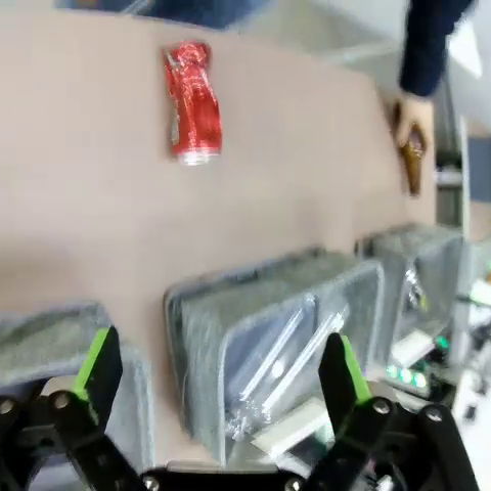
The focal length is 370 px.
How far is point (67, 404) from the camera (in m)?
0.095
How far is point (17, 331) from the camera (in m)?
0.319
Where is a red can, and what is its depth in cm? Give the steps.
Position in the image: (197, 120)
Endpoints: (175, 104), (217, 101)
Apparent span = sqrt((217 - 175)**2 + (104 - 101)**2) = 42 px
Real span ~ 4.4 cm
Distance from the camera = focal length * real span / apparent span = 370 * 4.4 / 42 = 38.8 cm
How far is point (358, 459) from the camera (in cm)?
7.6
